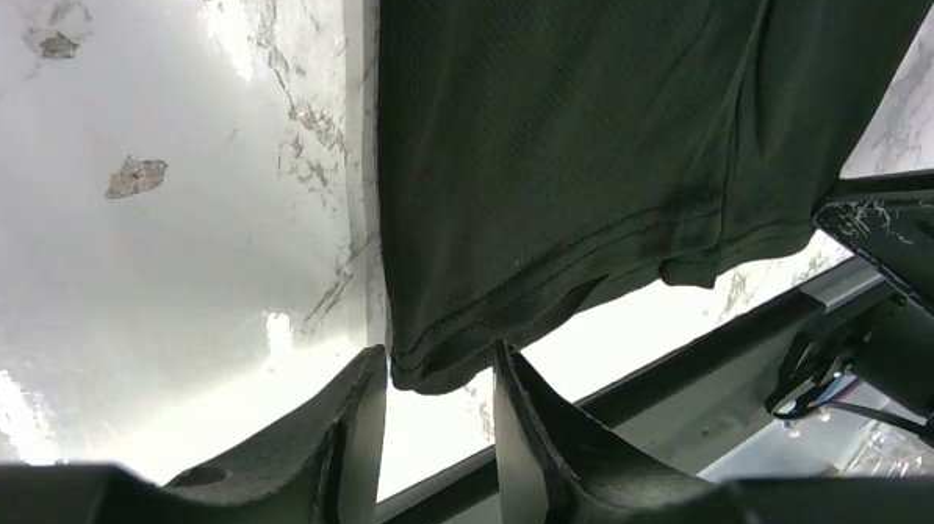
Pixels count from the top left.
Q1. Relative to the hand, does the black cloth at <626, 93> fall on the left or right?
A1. right

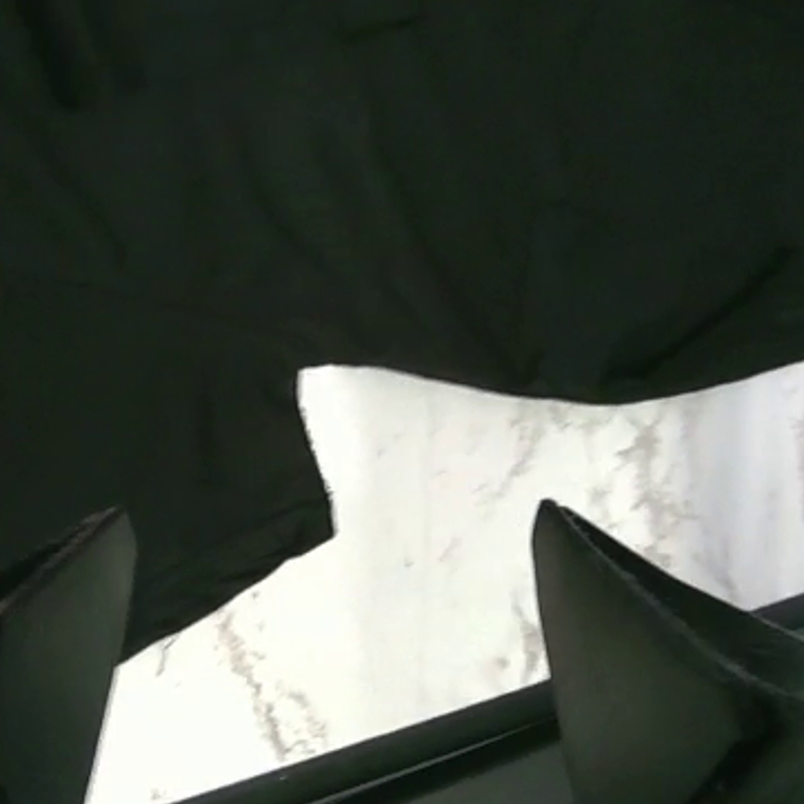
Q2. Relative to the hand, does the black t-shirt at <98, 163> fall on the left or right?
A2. left

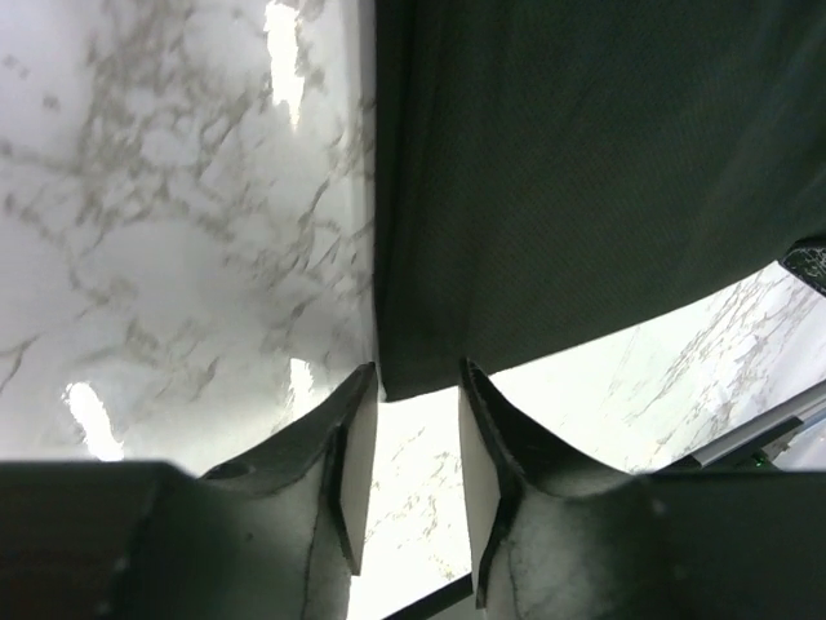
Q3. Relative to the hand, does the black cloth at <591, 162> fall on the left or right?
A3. right

